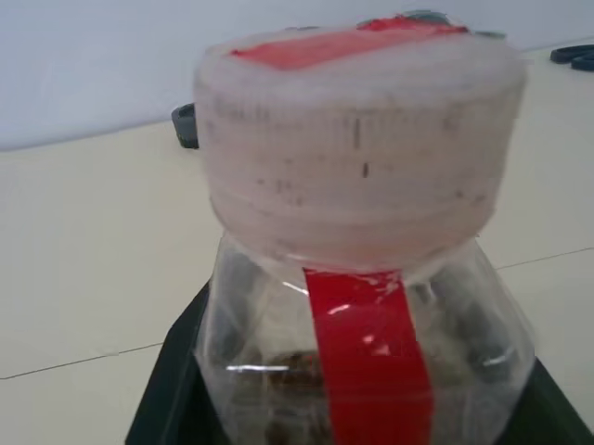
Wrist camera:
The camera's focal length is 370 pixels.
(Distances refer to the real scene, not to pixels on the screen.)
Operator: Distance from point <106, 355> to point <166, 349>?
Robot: About 7.6in, straight-line.
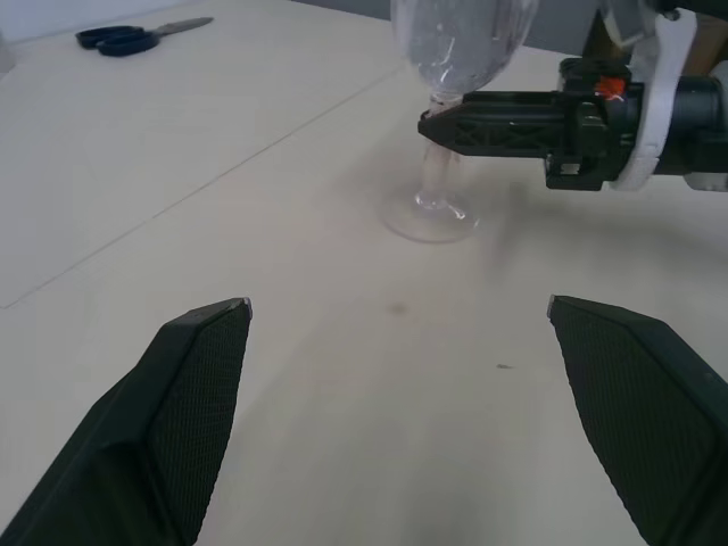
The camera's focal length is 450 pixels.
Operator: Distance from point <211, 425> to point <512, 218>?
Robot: About 10.6in, straight-line.
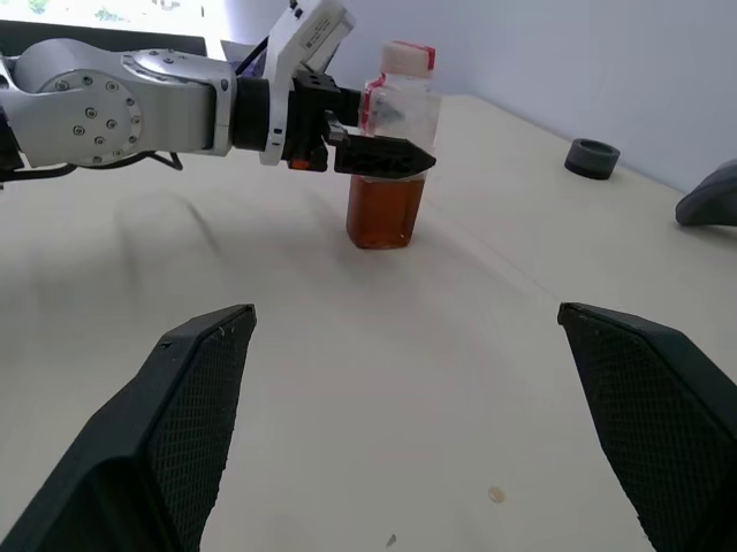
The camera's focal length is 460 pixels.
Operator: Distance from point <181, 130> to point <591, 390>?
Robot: About 11.6in, straight-line.
